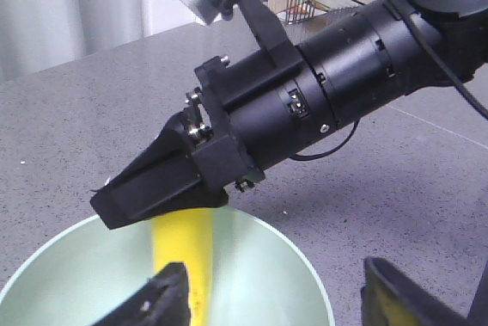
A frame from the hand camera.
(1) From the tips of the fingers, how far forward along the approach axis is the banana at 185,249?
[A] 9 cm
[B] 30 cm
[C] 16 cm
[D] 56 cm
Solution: [C] 16 cm
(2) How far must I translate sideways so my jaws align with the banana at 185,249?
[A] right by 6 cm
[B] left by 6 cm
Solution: [B] left by 6 cm
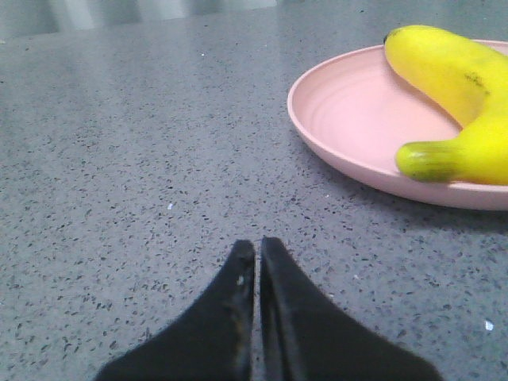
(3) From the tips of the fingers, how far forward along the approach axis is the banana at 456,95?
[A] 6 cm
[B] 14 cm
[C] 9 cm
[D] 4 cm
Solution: [B] 14 cm
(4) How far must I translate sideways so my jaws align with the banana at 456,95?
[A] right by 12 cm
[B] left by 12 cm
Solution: [A] right by 12 cm
